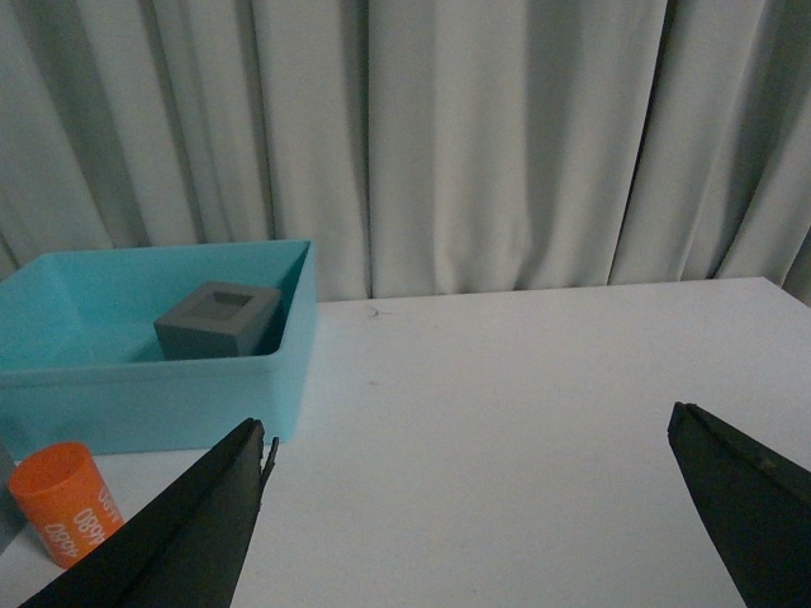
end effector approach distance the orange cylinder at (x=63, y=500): 14.7 cm
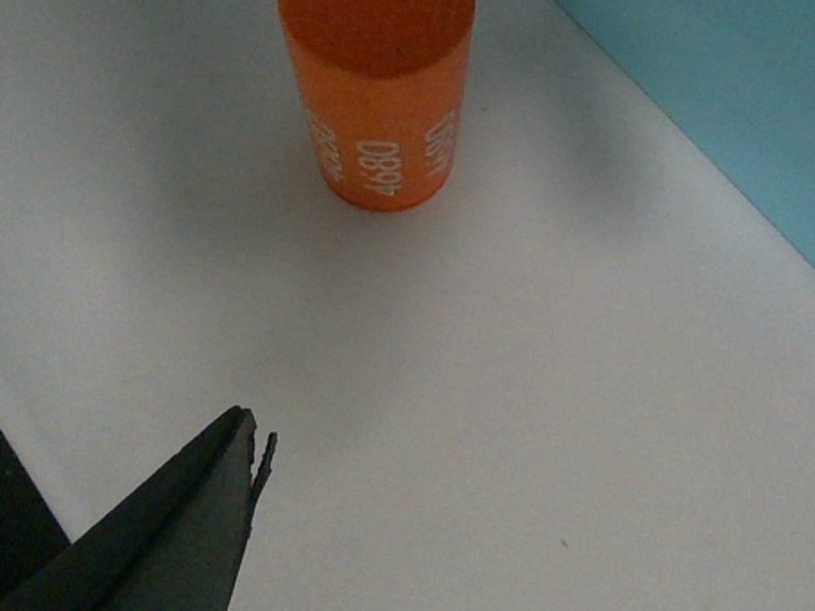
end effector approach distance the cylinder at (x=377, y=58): 8.9 cm
